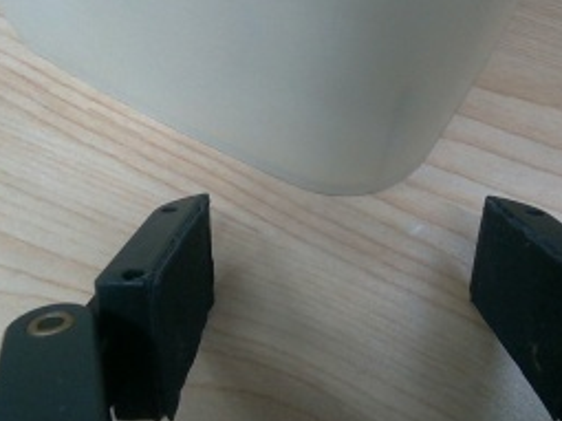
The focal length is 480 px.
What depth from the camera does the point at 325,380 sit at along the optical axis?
9.7cm

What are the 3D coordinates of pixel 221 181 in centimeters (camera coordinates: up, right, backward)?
(0.7, -1.5, -12.2)

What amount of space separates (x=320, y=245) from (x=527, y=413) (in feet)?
0.178

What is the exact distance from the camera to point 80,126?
0.132 metres

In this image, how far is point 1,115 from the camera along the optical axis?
0.445 feet

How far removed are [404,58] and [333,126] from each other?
23mm

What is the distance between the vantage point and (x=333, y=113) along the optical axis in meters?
0.094

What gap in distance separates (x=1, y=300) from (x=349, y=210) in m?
0.082

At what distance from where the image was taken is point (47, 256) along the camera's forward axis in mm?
113

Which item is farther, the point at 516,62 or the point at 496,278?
the point at 516,62

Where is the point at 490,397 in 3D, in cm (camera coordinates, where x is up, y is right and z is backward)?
(-3.7, 4.2, -9.4)

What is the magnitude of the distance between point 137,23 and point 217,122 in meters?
0.028

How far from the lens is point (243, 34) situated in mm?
86

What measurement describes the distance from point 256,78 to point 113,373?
0.059 metres

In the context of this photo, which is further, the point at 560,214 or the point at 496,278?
the point at 560,214

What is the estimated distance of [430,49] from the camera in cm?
7.9

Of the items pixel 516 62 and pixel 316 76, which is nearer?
pixel 316 76

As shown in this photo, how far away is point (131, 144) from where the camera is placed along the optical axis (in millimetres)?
129

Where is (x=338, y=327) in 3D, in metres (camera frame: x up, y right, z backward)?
(-0.025, 0.012, -0.102)

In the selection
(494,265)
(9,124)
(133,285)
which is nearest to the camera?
(133,285)

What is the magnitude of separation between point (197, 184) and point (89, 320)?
62 mm

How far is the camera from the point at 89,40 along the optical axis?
121 millimetres

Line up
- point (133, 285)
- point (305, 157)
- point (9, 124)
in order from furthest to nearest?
point (9, 124), point (305, 157), point (133, 285)
